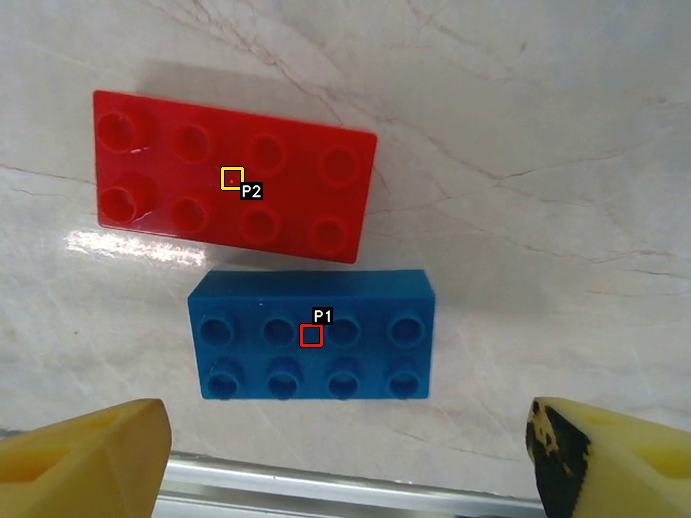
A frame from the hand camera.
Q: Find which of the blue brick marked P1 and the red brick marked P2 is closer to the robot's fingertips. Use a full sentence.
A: Weighing the blue brick marked P1 against the red brick marked P2, the one closer to the hand is the blue brick.
